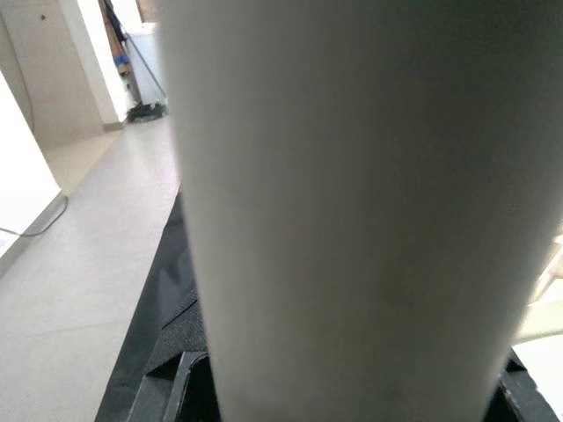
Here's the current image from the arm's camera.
### Checking: how far is the spot at (433, 385) from my camera right now in m?
about 0.058 metres

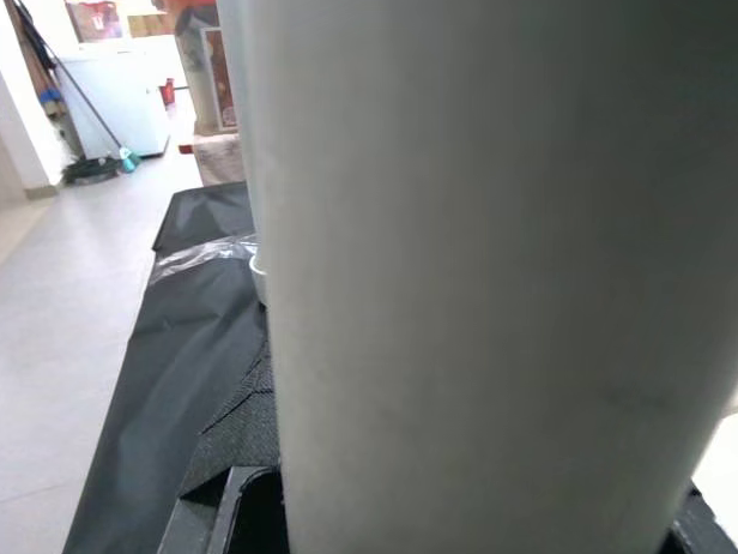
### Checking: how far is the leg located at (464, 228) from my camera right now in m?
about 0.043 metres

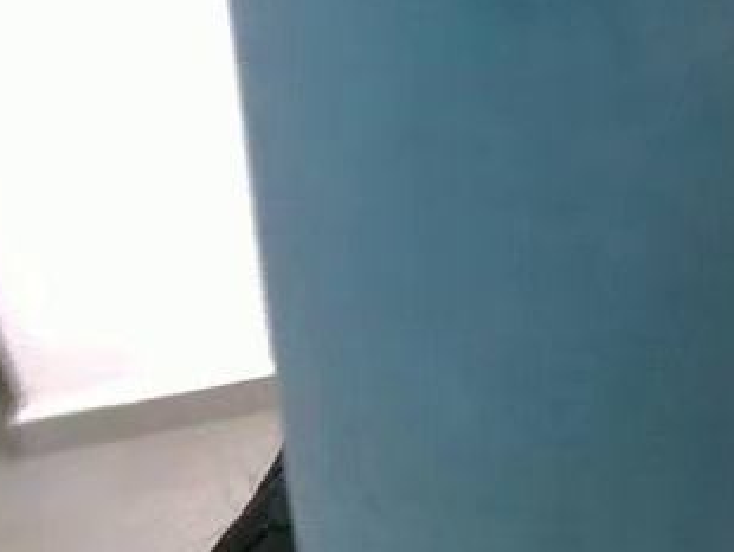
### Checking: how far is the blue tube located at (685, 268) from my camera right now in m?
about 0.042 metres

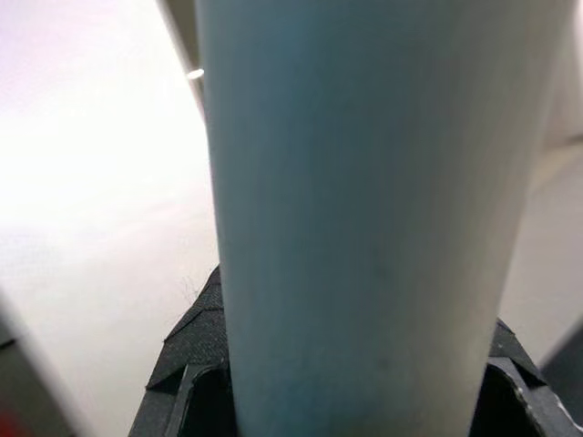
### Checking: how far is the leg located at (364, 209) from my camera right now in m?
about 0.047 metres

